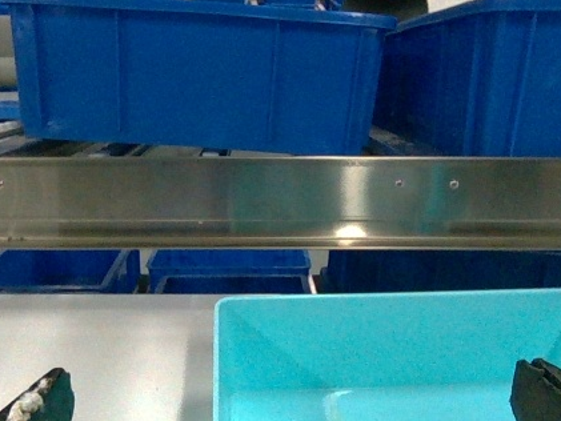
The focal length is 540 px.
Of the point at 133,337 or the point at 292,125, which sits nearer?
the point at 133,337

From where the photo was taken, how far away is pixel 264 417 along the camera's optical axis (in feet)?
1.456

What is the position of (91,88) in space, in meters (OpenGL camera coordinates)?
(-0.230, 0.147, -0.654)

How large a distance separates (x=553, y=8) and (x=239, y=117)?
0.343m

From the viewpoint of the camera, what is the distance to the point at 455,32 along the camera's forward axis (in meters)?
0.612

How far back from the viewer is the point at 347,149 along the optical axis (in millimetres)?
698

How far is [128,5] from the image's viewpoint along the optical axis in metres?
0.608

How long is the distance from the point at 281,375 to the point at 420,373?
0.412ft

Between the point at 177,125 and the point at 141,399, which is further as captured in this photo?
the point at 177,125

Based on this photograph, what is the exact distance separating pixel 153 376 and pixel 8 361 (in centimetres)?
15.1

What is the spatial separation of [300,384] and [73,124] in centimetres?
43.0

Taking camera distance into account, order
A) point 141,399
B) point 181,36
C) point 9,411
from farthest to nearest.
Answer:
point 181,36 > point 141,399 > point 9,411

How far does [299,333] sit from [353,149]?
317 millimetres

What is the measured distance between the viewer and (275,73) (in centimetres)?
65.3

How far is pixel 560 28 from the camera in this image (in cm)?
54.6

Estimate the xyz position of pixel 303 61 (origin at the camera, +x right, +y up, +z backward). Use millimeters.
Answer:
(25, 174, -655)

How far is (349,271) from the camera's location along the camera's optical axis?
98.8 cm

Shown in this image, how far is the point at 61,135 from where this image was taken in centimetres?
67.5

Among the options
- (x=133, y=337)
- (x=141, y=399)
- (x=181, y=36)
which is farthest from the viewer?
(x=181, y=36)

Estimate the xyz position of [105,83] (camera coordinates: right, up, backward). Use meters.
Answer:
(-0.211, 0.153, -0.652)

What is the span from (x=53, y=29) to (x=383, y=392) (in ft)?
1.776

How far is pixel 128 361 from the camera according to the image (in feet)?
1.669

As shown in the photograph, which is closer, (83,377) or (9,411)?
(9,411)
